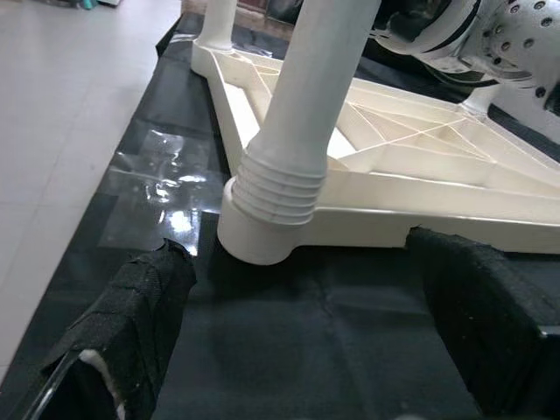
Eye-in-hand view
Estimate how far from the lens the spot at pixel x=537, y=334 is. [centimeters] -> 5.9
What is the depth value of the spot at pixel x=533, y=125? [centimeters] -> 82.3
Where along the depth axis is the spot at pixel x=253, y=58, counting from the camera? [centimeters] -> 43.5
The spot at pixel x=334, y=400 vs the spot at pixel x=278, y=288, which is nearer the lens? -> spot at pixel x=334, y=400
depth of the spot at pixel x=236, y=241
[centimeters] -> 20.0
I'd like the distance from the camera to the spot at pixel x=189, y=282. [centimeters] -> 9.6
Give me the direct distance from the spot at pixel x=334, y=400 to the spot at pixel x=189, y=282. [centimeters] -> 10.1
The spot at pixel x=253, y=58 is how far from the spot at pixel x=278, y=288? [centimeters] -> 33.2
